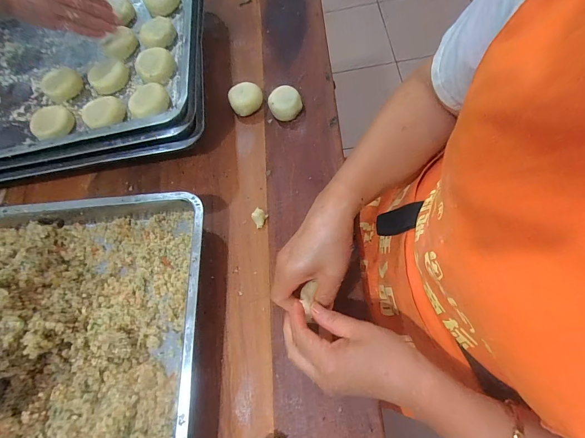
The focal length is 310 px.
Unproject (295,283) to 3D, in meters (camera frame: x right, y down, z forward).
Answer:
(0.003, 0.068, 0.328)

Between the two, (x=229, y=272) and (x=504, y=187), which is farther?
(x=229, y=272)

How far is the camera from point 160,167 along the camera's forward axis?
1.689 ft

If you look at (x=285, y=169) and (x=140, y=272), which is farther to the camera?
(x=285, y=169)

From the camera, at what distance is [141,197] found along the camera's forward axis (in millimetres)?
435

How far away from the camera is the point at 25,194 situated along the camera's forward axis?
53.8 cm

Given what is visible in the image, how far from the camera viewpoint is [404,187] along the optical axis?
42.1 cm

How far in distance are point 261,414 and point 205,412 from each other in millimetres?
66

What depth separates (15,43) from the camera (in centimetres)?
59.8

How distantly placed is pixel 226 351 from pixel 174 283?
0.368ft

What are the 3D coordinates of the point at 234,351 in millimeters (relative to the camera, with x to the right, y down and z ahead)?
(-72, 166, 393)

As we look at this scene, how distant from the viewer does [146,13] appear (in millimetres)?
573

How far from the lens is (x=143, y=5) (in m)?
0.572

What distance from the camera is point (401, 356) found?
0.281 m

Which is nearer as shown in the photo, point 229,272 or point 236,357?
point 236,357

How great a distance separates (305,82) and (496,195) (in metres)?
0.444

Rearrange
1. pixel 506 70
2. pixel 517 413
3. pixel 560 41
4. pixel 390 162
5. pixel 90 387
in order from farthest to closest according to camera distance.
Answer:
1. pixel 90 387
2. pixel 390 162
3. pixel 517 413
4. pixel 506 70
5. pixel 560 41

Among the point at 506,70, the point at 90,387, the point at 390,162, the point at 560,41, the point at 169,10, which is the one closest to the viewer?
the point at 560,41

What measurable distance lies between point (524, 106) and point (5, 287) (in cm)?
55.2

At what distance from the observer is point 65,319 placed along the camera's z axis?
39.0 cm

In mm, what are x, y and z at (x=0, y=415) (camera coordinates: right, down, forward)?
(-334, 225, 357)

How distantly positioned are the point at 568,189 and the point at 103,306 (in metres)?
0.485

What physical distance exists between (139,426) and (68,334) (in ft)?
0.464
